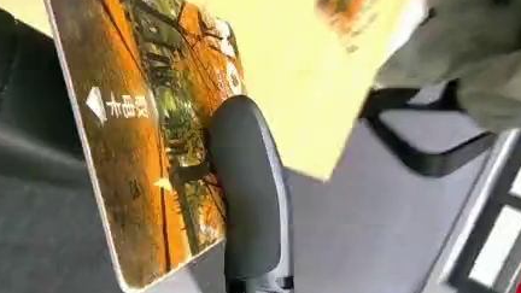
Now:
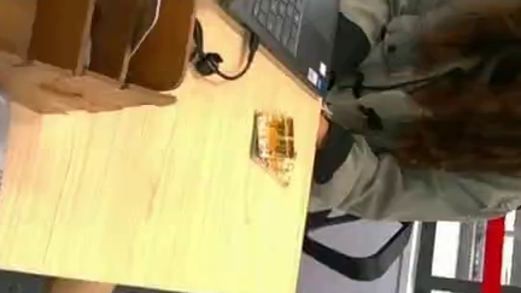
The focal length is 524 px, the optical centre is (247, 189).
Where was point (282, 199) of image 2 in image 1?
[344, 65]
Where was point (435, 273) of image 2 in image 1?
[516, 190]
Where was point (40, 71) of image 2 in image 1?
out of view
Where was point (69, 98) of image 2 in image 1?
out of view
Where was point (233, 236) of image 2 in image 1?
[275, 91]
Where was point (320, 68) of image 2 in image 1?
out of view
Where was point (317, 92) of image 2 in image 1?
out of view
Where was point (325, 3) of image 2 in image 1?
out of view
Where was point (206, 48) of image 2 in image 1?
out of view
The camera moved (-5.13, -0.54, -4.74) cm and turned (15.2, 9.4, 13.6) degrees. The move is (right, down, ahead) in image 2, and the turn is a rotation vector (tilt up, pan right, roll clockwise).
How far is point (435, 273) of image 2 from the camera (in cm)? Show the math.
Same point in image 1: (516, 190)
Lens distortion: small
With the camera's turn undone = (516, 190) rotated by (-15.2, -9.4, -13.6) degrees = (429, 275)
Parallax in x = 429 - 435 = -6 px, too small to triangulate
Depth ≈ 347.9 cm
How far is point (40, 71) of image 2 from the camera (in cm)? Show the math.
Same point in image 1: out of view, so can't triangulate
Depth ≈ 27.3 cm
